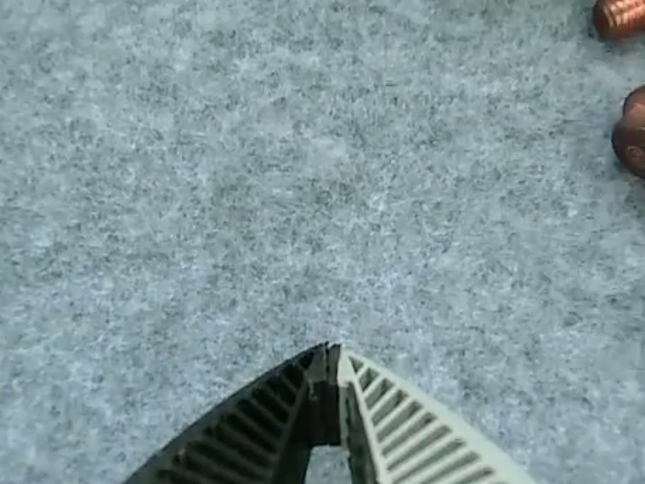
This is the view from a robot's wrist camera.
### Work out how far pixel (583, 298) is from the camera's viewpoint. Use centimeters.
12.9cm

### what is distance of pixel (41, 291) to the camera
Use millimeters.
139mm

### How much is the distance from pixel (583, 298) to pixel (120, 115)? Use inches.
4.1in

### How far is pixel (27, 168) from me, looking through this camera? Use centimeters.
14.2cm

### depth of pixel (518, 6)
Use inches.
5.4in

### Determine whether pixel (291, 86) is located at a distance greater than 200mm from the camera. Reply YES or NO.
NO

